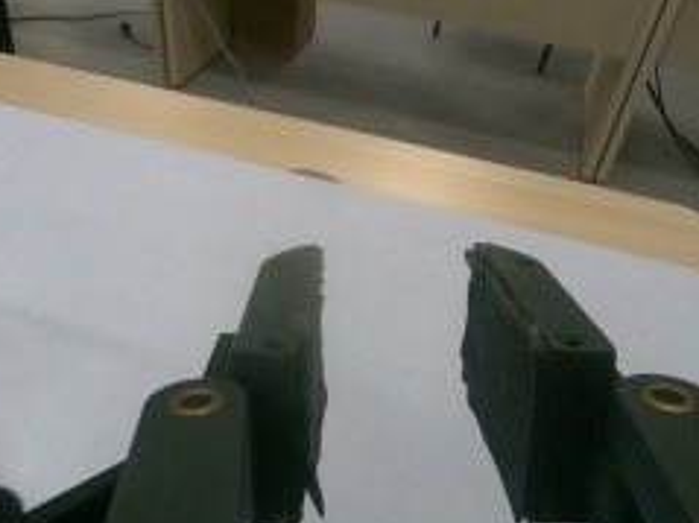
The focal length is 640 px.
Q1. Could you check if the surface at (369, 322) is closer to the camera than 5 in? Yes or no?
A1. no

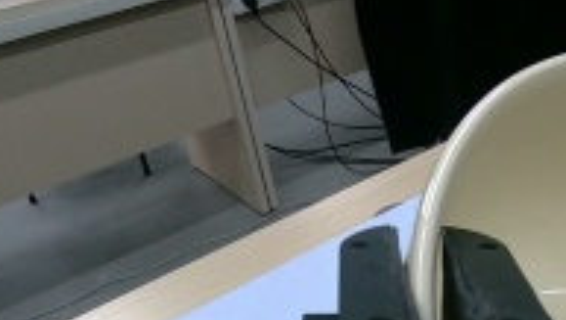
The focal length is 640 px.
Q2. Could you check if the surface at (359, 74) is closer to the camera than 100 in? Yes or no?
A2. yes

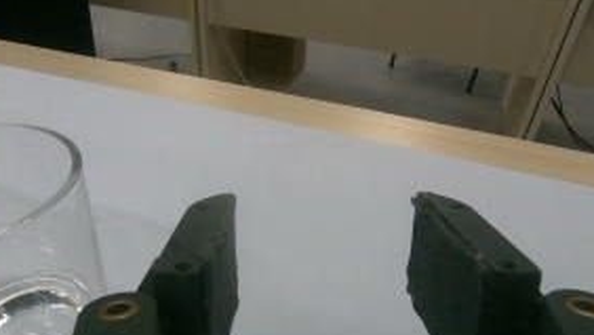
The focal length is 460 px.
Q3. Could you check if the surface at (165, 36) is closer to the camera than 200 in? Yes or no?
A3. yes

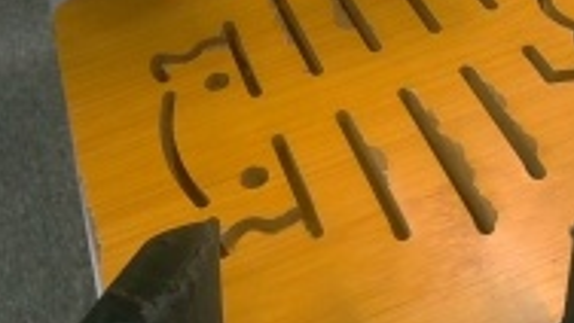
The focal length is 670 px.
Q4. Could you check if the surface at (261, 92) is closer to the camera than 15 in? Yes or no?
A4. yes

